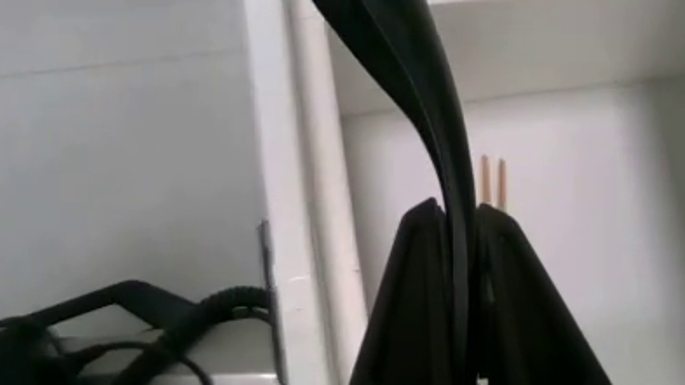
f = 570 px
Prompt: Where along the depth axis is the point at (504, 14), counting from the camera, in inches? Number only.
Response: 13.0

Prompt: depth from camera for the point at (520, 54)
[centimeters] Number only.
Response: 37.5

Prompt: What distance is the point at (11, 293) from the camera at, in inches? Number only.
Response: 32.3

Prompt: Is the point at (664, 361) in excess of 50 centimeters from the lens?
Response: No

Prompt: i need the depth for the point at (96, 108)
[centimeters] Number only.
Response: 87.1

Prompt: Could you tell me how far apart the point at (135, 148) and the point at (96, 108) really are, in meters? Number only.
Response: 0.085

